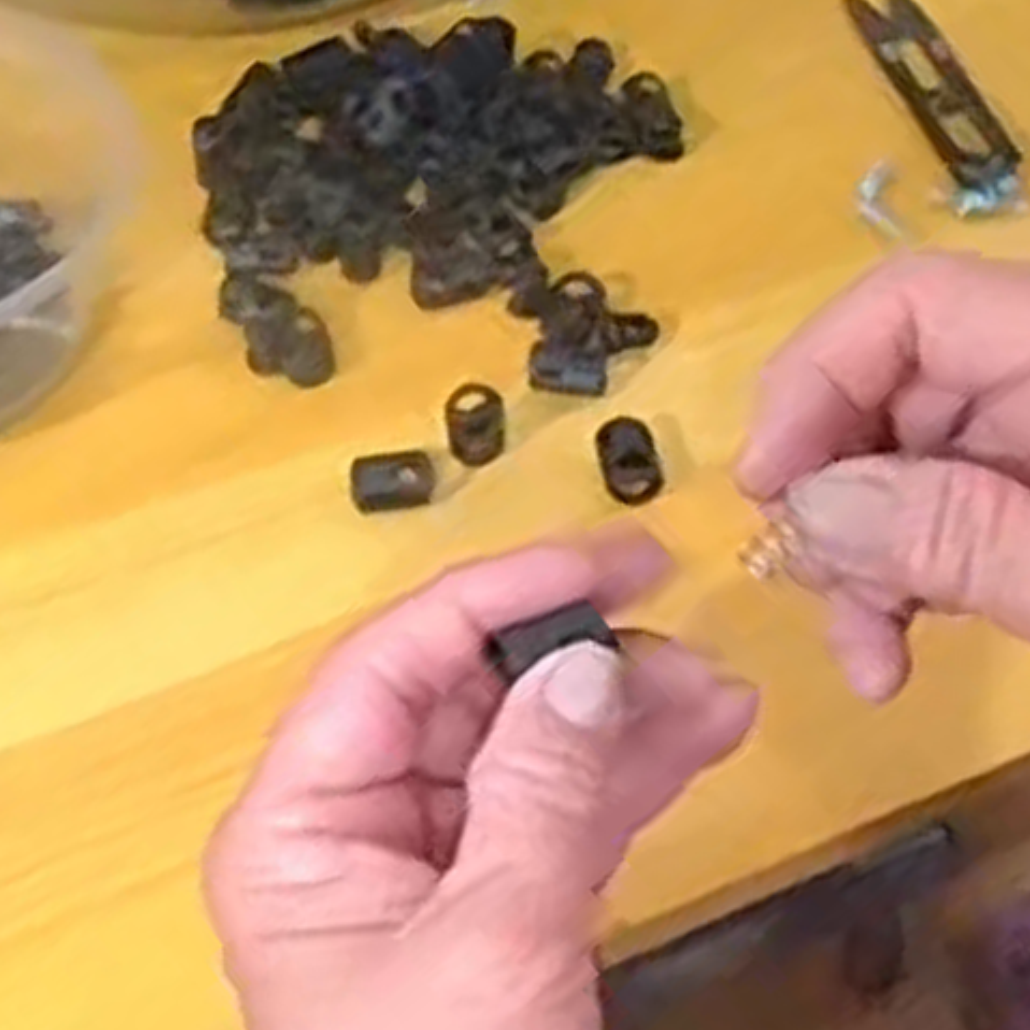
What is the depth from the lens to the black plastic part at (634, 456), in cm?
41.2
